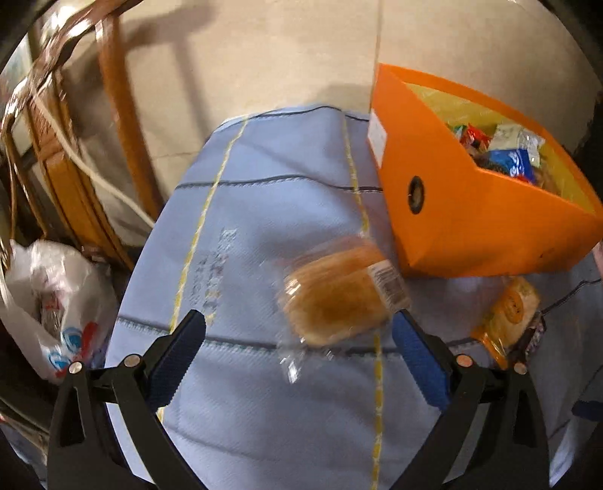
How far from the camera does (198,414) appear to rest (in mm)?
127

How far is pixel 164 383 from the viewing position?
0.210 feet

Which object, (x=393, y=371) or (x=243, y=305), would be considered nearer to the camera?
(x=393, y=371)

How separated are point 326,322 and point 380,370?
60 mm

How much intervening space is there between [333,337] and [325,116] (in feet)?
1.01

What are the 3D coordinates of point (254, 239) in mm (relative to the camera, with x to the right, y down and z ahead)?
(-39, -8, 207)

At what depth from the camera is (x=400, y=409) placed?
12.6cm

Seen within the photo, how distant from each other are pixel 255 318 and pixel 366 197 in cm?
16.1

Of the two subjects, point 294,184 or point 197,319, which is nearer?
point 197,319

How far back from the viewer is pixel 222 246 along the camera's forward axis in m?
0.20

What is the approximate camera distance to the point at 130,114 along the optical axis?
18.8 centimetres

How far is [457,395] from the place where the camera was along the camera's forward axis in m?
0.05

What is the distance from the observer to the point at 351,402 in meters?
0.13

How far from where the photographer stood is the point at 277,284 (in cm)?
18.3

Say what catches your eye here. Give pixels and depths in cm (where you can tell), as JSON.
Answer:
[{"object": "orange bin", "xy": [475, 222], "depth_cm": 10.8}, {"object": "clear-wrapped bread roll", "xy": [339, 292]}, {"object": "white plastic bag", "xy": [57, 302]}, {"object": "light blue tablecloth", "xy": [264, 211], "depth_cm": 22.4}, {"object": "yellow-wrapped snack", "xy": [509, 313]}, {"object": "wooden chair", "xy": [75, 181]}]

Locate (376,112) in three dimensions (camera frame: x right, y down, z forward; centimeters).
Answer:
(9.8, -17.1, 24.2)

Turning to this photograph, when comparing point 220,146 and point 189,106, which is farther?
point 189,106

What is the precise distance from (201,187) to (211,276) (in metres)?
0.12
